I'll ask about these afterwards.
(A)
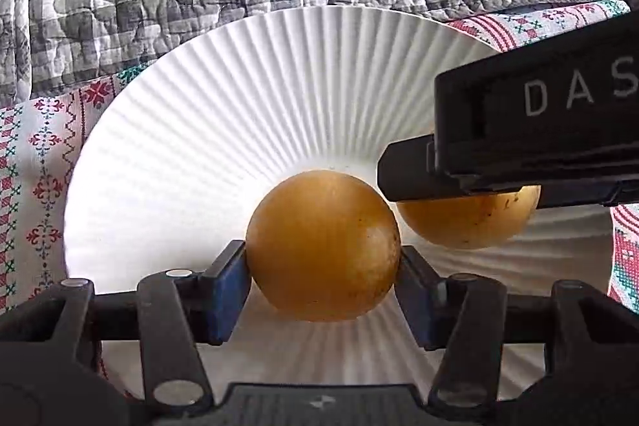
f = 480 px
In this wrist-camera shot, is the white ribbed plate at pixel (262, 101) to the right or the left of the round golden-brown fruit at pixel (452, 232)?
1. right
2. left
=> 2.
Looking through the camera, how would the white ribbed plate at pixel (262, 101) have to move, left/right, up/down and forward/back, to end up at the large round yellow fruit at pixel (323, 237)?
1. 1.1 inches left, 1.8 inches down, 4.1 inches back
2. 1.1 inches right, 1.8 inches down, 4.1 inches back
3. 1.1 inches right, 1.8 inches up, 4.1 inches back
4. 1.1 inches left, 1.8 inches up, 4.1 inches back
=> 2.
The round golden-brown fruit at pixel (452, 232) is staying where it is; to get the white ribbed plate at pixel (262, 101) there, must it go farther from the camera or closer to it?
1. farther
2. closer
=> 2.
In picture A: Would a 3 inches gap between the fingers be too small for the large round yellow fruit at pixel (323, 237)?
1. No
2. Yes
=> 1.
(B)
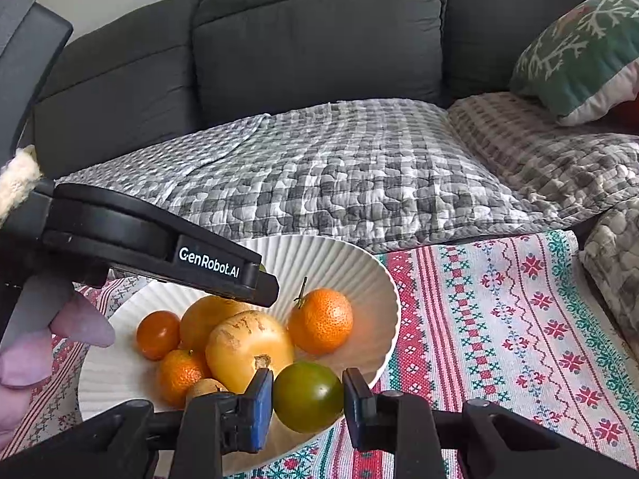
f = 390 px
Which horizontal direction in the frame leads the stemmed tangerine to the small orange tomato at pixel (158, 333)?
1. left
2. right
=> 1.
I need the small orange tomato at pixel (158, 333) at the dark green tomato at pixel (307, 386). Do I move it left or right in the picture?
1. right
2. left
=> 1.
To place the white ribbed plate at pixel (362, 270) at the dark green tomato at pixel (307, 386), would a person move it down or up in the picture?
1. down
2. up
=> 1.
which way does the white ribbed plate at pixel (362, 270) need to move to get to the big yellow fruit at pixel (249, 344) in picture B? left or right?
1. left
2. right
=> 1.
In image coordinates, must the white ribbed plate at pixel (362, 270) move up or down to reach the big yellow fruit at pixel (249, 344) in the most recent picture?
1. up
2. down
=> 2.
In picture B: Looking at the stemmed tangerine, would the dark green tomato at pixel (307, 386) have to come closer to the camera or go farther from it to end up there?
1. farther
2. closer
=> 1.
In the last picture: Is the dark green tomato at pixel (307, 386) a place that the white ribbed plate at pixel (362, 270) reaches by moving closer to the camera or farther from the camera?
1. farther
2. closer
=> 2.
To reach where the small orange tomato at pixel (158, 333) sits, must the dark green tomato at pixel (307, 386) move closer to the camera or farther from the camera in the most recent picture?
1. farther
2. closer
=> 1.
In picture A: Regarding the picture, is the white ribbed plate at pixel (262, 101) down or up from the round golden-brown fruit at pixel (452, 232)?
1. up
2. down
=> 1.
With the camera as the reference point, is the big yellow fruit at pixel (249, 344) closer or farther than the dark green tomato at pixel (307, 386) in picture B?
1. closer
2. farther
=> 2.
